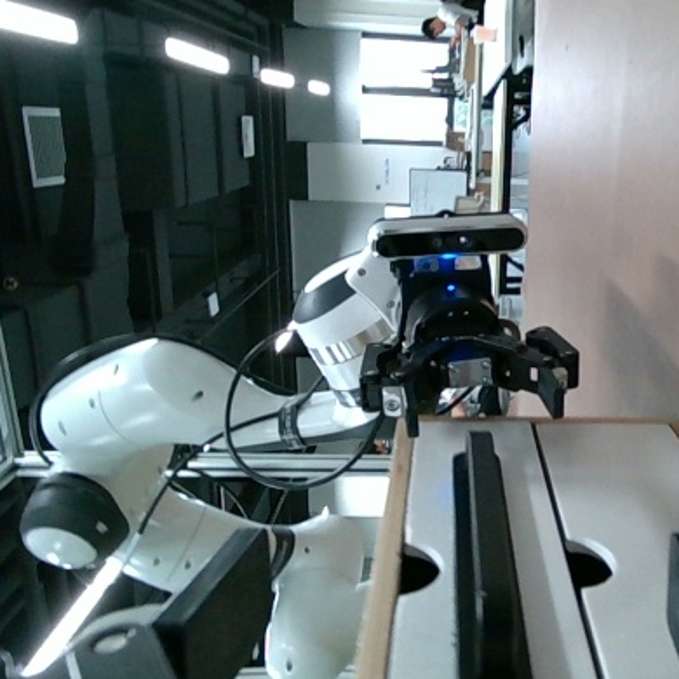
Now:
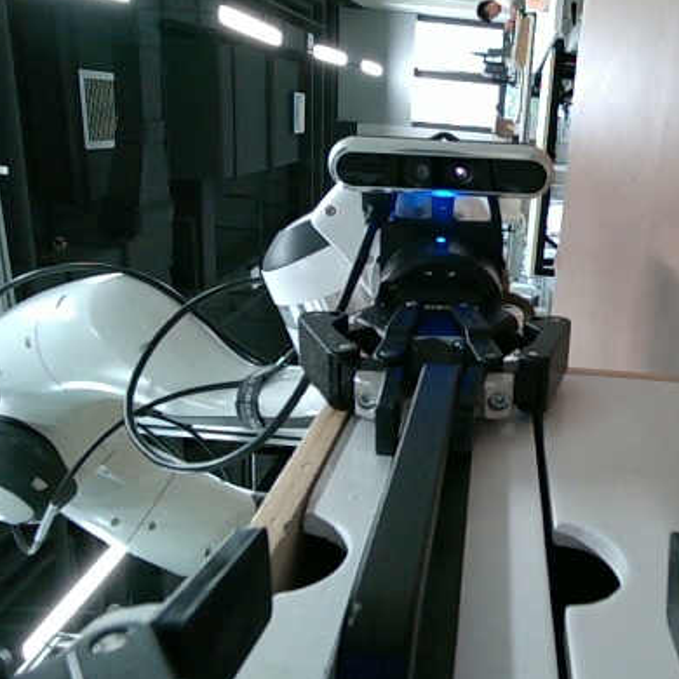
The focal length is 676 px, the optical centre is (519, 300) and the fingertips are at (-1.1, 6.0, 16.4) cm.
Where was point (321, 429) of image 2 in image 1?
[402, 459]
